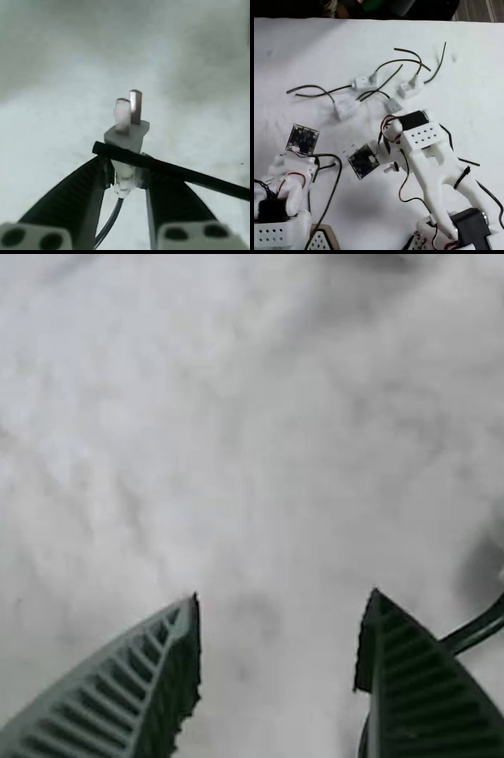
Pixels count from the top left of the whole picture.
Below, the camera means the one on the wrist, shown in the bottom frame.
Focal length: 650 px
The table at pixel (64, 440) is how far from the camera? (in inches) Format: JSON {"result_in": 7.8}
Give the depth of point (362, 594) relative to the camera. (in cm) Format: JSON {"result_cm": 16.5}
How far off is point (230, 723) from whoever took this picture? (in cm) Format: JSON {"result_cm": 16.4}
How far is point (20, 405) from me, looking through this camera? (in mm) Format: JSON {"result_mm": 205}
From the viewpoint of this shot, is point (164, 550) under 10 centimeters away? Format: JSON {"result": false}
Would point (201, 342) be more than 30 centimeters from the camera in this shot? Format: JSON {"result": false}
